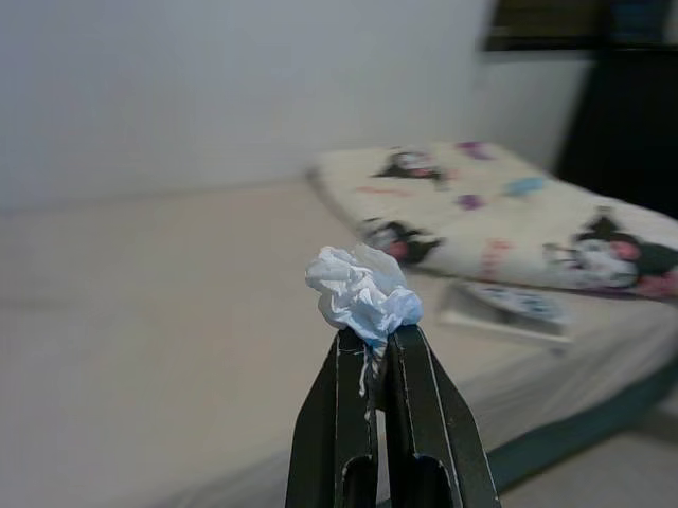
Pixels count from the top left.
distance camera the crumpled white tissue at column 362, row 294
Use centimetres. Format: JSON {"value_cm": 9.7}
How far from the camera would you say the surface at column 556, row 367 is? Use centimetres. Format: JSON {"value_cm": 69.2}
What distance is the surface at column 531, row 357 from the camera at? Use centimetres. Format: JSON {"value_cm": 67.4}
